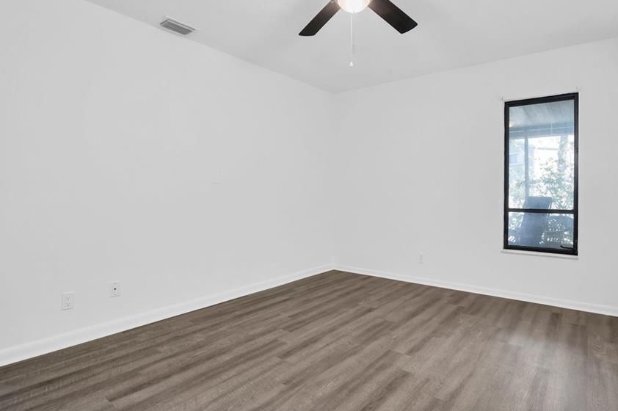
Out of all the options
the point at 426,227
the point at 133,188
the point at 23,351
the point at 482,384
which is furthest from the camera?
the point at 426,227

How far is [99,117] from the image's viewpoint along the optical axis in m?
3.14

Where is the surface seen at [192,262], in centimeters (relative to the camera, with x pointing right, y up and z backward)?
(-120, -58, -388)

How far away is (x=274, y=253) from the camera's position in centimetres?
481

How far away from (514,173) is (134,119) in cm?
407

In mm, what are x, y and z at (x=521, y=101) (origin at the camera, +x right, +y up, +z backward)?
(2439, 1193, -4073)

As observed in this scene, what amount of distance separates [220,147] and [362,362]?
8.81 feet

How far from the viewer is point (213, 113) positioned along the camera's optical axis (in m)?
4.04

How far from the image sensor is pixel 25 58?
2.74 metres

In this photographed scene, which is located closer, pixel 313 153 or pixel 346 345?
pixel 346 345

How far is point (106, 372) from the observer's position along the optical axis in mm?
2560

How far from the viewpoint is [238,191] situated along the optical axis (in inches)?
172

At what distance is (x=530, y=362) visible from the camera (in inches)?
102

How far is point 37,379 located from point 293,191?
3316mm

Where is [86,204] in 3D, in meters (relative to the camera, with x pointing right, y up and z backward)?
(-1.82, 0.01, -3.09)

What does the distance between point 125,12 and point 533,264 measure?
4.79m

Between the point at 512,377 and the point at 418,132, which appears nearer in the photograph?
the point at 512,377

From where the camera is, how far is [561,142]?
12.7 feet

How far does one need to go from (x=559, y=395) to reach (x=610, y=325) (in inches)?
65.8

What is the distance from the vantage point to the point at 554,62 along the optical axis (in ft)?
12.5

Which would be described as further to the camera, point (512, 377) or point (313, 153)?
point (313, 153)

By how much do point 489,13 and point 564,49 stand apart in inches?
53.1

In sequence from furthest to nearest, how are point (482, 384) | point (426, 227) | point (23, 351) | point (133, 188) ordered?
point (426, 227) → point (133, 188) → point (23, 351) → point (482, 384)
